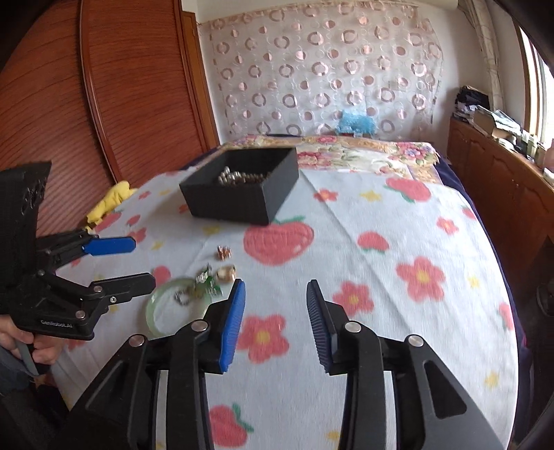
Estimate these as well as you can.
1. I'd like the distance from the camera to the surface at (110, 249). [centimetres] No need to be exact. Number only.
17
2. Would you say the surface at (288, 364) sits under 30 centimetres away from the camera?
yes
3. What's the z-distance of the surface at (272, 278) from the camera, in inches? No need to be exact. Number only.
8
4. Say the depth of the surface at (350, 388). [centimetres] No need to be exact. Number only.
5
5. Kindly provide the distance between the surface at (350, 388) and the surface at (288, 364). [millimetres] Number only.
98
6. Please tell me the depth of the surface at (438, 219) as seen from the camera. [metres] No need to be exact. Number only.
0.22
